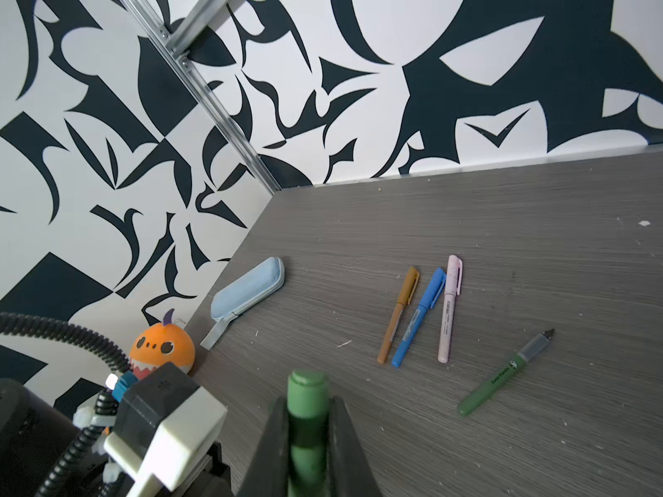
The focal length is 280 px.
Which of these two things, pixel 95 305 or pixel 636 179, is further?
pixel 95 305

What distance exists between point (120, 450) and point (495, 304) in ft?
1.206

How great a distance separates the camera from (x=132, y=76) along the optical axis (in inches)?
22.83

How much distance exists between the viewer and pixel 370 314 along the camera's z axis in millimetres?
421

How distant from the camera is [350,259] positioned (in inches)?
20.09

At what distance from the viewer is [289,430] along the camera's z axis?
8.0 centimetres

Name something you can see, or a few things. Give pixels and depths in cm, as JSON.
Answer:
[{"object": "green pen cap", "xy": [306, 396], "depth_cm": 7.9}]

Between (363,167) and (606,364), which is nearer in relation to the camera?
(606,364)

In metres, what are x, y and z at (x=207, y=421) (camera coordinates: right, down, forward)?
(-0.063, 0.081, 0.135)

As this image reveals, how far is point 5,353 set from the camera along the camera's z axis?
460mm

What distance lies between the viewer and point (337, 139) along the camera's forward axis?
2.055ft

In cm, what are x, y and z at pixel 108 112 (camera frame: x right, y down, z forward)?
(-46.8, -26.7, 55.1)

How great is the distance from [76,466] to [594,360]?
409mm

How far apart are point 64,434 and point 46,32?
67.3cm

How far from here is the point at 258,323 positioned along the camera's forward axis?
0.533 meters

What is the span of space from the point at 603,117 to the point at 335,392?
486 mm

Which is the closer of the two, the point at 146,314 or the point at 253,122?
the point at 146,314

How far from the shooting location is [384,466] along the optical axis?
11.75 inches
